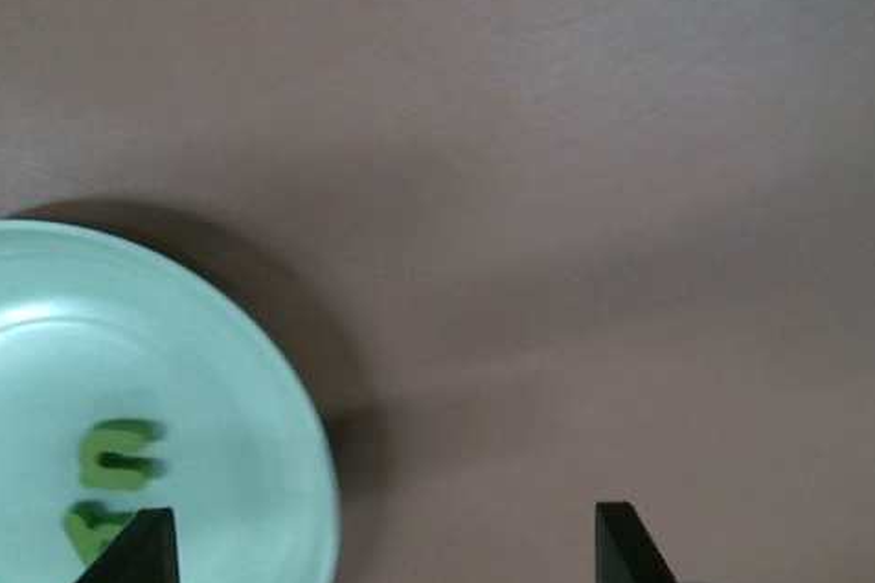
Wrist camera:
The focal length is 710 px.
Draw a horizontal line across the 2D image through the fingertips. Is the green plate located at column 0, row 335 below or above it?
above
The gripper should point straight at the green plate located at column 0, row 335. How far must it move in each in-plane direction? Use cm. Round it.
left 14; up 2
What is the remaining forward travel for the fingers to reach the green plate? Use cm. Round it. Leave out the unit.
9
